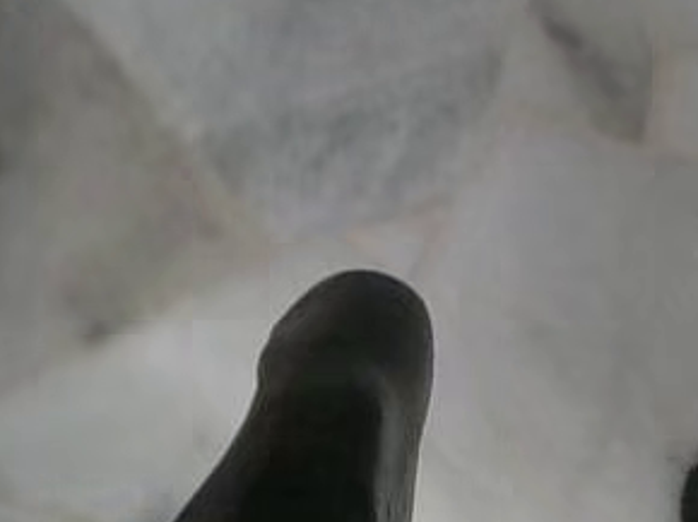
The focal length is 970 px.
Query: Need the camera-distance difference: the point at [92, 135] minus the point at [306, 446]. Reply in plain English.
Result: My estimate is 60.1cm.
Query: how far away is the point at [99, 174] from the camera in this shot
Reply in plain English.
Result: Around 67.1cm.
Query: In this picture, how far from the camera is the point at [145, 270]? Reply in plain English.
Result: Looks like 66.4cm.
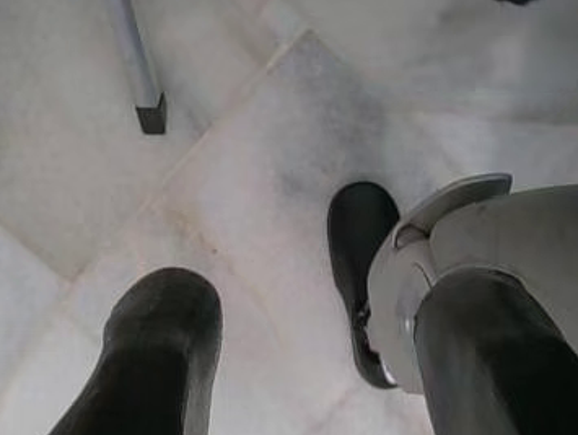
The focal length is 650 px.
Query: how far away is the point at [337, 325] from the camera in this shot
Reply in plain English.
Result: Around 61.0cm.
Query: In this picture, how far from the camera is the point at [2, 258]? Reply in plain English.
Result: Looks like 61.3cm.
